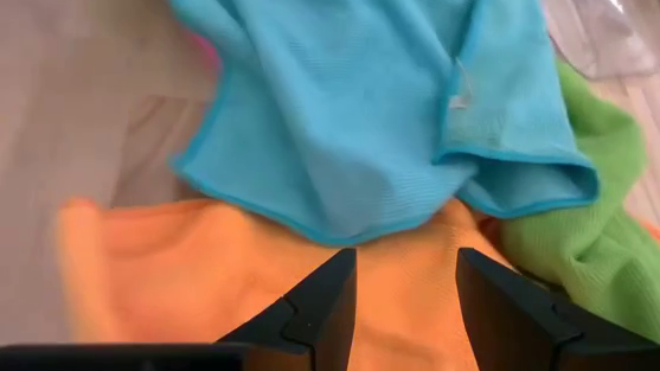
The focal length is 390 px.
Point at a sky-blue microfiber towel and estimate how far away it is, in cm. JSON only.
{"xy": [388, 110], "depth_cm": 22.7}
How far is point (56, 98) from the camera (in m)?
0.201
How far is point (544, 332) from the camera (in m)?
0.063
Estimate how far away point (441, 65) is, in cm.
24.0
